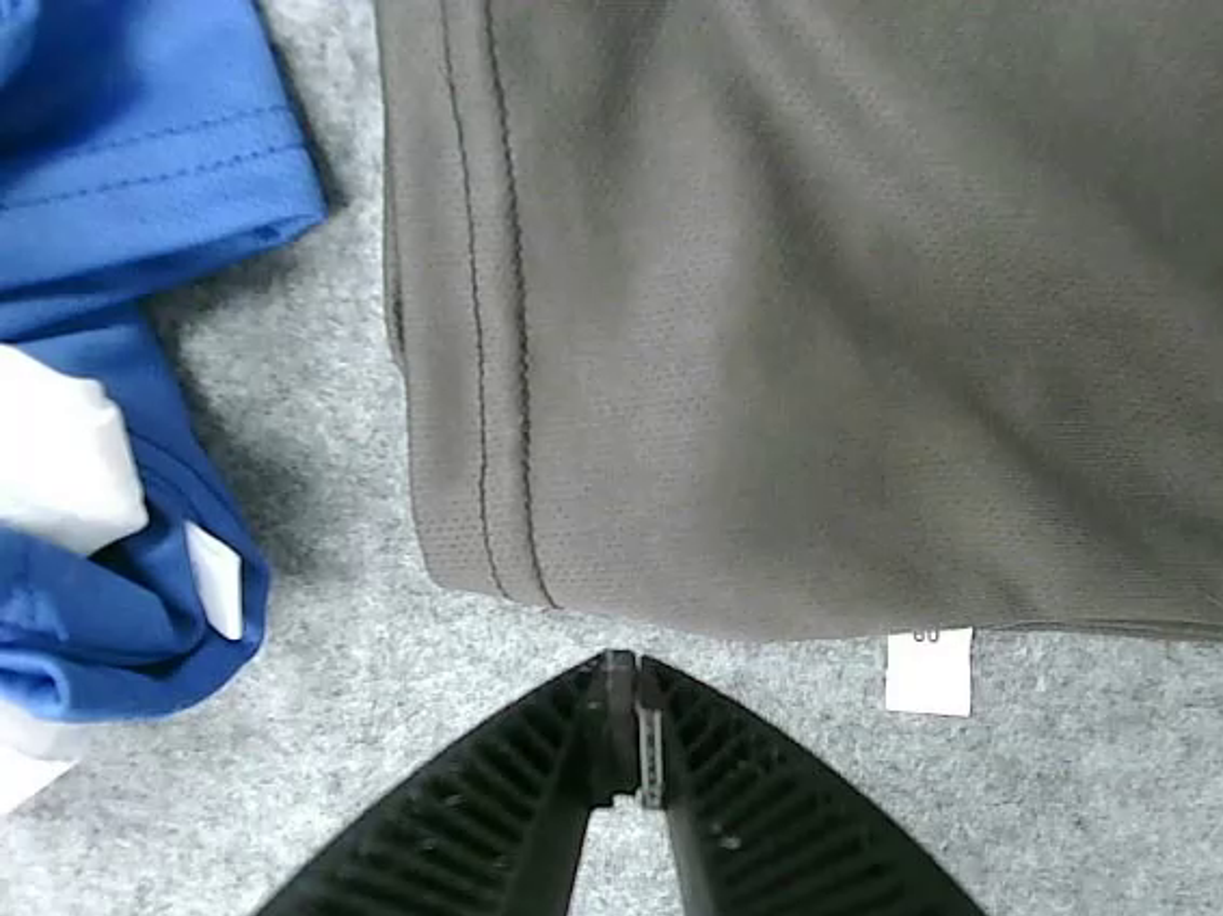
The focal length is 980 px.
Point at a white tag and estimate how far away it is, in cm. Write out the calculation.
Pixel: (930, 672)
Edges: (884, 671), (971, 671)
Size in the image = 971 − 884 = 87 px
Actual size ≈ 1.6 cm
Distance from the camera = focal length × actual size ÷ size in the image = 980 × 1.6 ÷ 87 = 18.0 cm
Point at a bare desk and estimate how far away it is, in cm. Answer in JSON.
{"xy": [1211, 867], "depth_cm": 19.5}
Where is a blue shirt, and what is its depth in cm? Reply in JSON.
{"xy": [130, 176], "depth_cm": 14.5}
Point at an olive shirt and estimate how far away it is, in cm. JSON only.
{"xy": [908, 325], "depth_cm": 16.2}
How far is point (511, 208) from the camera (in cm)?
15.7
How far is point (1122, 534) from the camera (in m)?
0.173
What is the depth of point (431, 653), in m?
0.183
